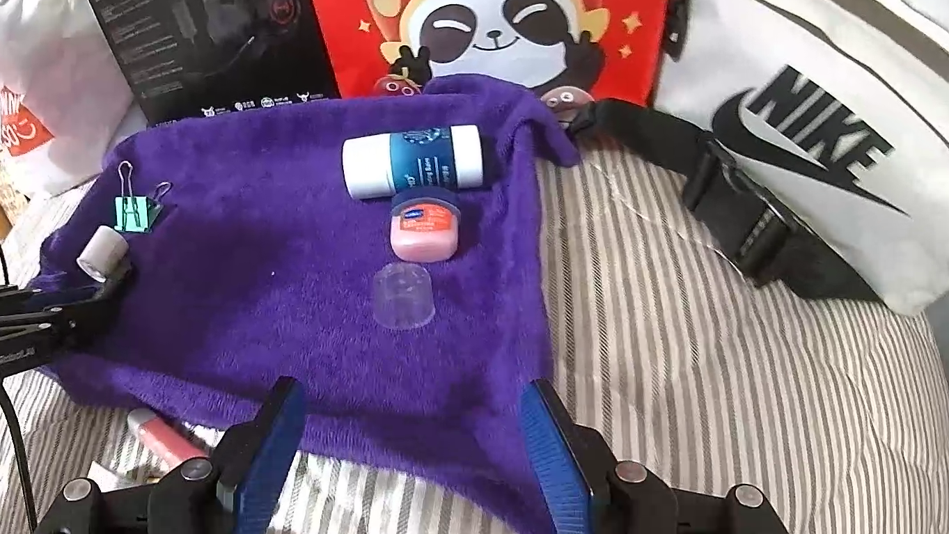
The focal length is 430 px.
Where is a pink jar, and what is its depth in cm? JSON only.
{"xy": [425, 235], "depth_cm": 20.5}
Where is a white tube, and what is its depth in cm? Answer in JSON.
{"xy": [413, 160], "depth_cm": 22.3}
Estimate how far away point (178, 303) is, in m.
0.23
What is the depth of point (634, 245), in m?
0.21
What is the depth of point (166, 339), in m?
0.21
